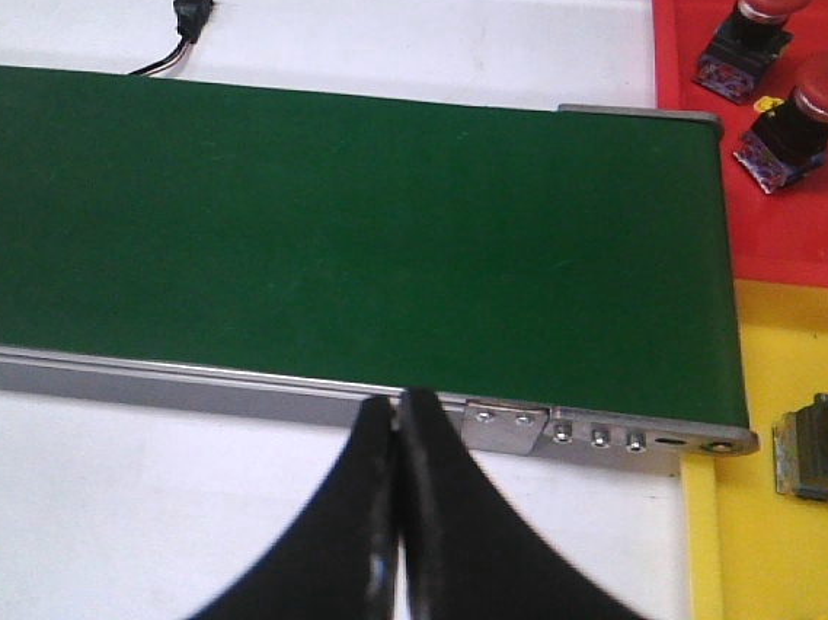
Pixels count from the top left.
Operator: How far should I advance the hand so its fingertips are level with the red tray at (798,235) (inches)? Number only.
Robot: 10.9
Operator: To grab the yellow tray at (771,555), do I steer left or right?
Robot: right
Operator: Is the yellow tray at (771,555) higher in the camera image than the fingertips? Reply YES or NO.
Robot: NO
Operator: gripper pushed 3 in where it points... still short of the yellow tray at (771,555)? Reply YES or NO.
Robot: YES
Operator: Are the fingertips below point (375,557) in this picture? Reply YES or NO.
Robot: NO
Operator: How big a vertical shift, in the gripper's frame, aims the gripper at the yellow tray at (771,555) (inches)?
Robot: down by 6.5
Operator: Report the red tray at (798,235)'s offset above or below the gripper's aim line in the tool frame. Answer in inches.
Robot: down by 2.3
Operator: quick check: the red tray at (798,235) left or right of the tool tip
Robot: right
